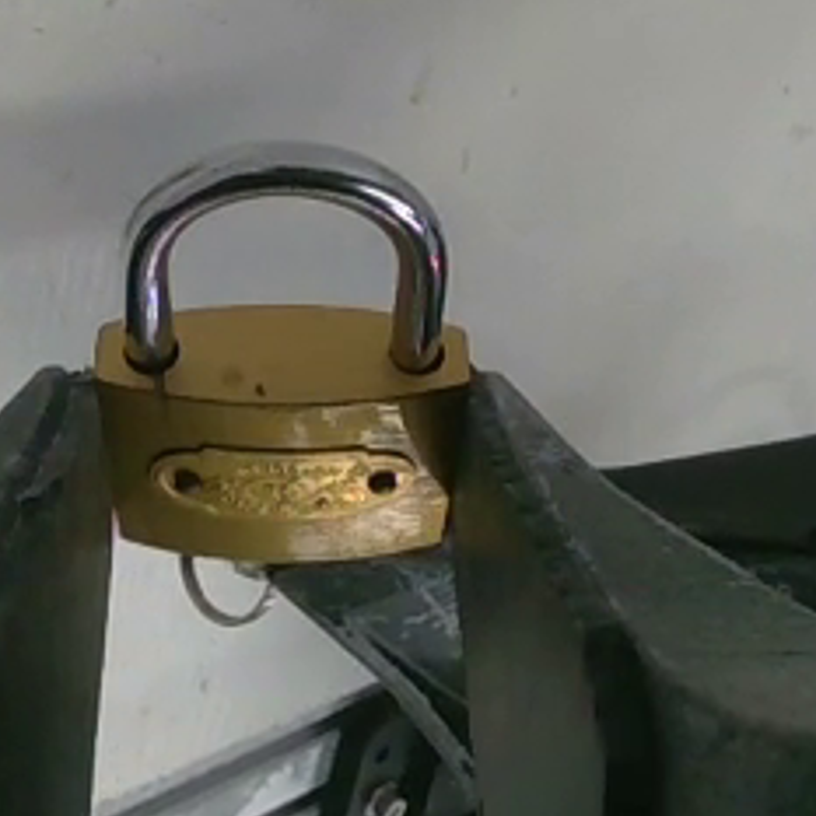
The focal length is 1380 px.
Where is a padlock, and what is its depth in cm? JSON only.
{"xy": [274, 432], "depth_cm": 13.5}
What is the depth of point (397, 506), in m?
0.142
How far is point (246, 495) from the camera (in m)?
0.139
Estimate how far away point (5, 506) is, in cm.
10.1
